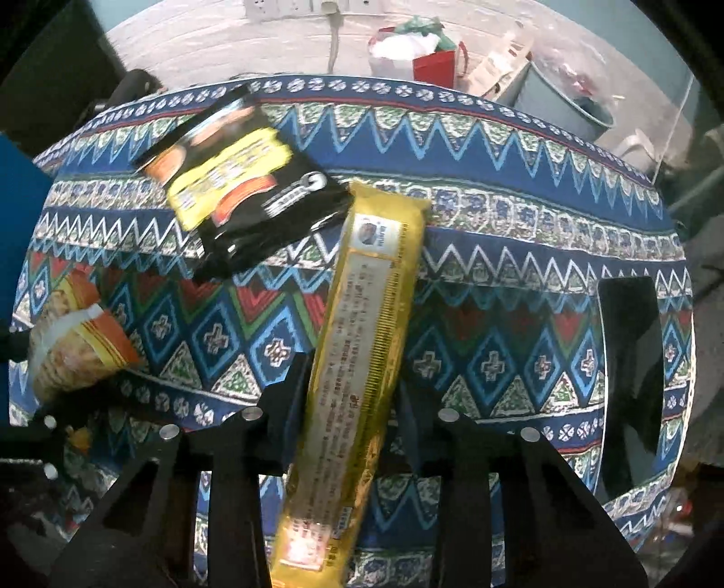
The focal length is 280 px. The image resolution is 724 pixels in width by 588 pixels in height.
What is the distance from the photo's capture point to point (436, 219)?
0.467 ft

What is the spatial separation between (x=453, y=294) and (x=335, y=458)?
0.096m

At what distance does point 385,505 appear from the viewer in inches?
4.30

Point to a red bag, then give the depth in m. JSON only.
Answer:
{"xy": [432, 59], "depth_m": 0.363}

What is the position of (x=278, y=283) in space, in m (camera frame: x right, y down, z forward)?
(-0.037, -0.005, 0.139)

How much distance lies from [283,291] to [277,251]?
0.022 meters

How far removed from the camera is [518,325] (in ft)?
0.431

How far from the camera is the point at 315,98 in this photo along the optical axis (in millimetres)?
145

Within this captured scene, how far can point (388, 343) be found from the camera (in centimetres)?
9.9

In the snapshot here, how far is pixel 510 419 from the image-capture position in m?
0.120

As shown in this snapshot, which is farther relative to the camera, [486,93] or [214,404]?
[486,93]

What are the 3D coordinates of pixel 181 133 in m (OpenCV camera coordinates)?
(-0.097, -0.092, 0.119)

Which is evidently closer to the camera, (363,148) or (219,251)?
(219,251)

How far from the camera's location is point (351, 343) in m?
0.099

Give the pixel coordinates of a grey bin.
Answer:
(566, 95)

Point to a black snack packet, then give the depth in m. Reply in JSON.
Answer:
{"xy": [245, 181], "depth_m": 0.121}

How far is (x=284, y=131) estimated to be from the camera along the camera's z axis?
5.84 inches

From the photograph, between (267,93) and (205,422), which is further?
(267,93)

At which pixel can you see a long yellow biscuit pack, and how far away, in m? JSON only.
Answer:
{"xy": [358, 362], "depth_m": 0.097}

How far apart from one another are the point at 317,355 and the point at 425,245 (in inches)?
3.20

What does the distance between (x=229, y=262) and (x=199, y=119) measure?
0.092 metres
